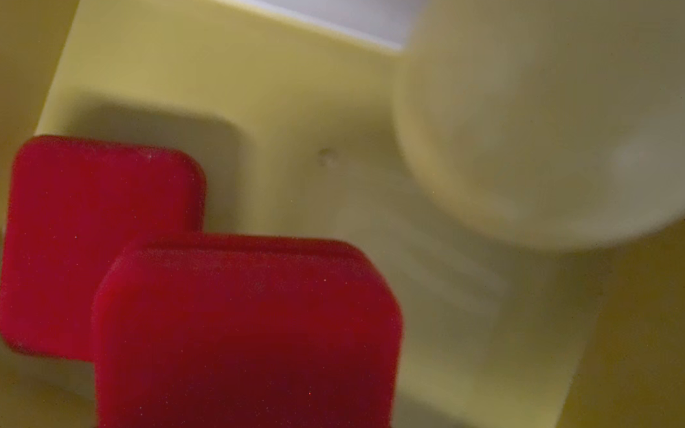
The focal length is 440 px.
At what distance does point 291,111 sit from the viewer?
0.458 feet

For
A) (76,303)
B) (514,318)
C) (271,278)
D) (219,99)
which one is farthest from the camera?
(514,318)

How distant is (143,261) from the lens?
6.3 cm

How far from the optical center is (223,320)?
6.4cm

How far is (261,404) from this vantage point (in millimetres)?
69

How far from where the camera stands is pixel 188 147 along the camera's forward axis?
0.135 metres

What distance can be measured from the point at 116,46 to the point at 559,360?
0.170m

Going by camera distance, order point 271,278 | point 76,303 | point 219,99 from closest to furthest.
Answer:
point 271,278
point 76,303
point 219,99

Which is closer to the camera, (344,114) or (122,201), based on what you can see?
(122,201)

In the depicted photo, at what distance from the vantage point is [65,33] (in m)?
0.121

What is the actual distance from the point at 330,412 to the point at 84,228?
0.273ft

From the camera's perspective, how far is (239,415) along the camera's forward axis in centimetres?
6.9

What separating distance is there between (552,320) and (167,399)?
5.12 inches

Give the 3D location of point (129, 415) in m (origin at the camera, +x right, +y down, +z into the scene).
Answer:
(-0.034, 0.030, 0.065)

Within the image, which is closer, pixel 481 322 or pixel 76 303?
pixel 76 303

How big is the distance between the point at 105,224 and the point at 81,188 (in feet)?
0.039

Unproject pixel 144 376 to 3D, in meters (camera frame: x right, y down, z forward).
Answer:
(-0.031, 0.024, 0.064)

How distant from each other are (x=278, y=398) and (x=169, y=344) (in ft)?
0.062

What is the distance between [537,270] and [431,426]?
0.057 m

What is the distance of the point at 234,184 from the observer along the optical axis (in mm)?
138

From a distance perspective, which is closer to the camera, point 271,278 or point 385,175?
point 271,278

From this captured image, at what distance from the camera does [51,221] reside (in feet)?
0.354

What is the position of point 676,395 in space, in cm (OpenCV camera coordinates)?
(7.7, 4.0, 13.0)
